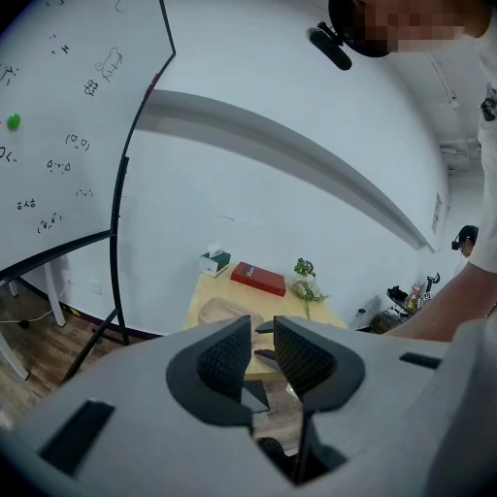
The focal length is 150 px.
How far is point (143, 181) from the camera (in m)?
0.584
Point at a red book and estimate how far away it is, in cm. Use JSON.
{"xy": [249, 275], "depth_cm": 65.2}
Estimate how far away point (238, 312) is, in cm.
40.5
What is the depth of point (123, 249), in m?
0.639
